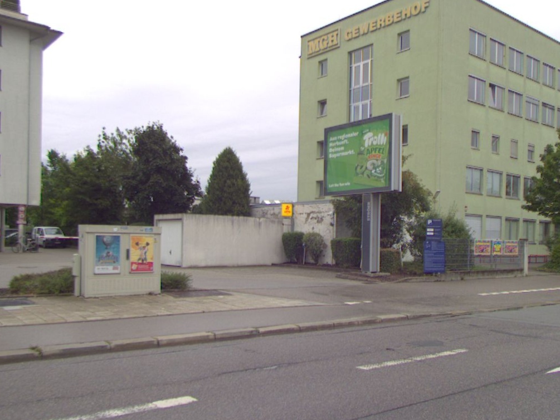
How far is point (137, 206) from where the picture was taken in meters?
35.4

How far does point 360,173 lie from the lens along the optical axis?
21.9 m

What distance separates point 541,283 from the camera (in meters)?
22.4

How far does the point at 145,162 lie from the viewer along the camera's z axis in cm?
3586

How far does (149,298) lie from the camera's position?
41.6 feet

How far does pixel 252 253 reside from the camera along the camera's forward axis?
89.6 feet

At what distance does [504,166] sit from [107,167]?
3412 centimetres

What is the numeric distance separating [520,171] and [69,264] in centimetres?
4009

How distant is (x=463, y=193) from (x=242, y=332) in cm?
3332

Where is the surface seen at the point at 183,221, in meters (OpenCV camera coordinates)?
(-4.40, 0.54, 25.10)

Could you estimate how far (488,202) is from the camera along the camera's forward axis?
4200 cm

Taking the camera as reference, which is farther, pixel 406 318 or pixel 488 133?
pixel 488 133

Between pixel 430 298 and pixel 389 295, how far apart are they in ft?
3.86

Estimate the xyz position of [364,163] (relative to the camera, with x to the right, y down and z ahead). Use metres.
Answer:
(3.28, -1.73, 21.79)

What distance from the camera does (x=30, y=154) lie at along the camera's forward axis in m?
38.1

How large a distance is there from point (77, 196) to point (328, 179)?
30506mm

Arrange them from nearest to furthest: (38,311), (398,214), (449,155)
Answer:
(38,311) < (398,214) < (449,155)

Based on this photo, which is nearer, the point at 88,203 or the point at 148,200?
the point at 148,200

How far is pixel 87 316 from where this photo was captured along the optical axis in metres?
10.1

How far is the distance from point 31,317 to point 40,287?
2.94m

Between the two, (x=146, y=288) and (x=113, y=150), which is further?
(x=113, y=150)

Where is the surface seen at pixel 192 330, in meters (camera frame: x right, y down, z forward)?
(-1.52, 2.01, 9.47)

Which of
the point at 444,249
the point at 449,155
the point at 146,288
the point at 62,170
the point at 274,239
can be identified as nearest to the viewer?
the point at 146,288
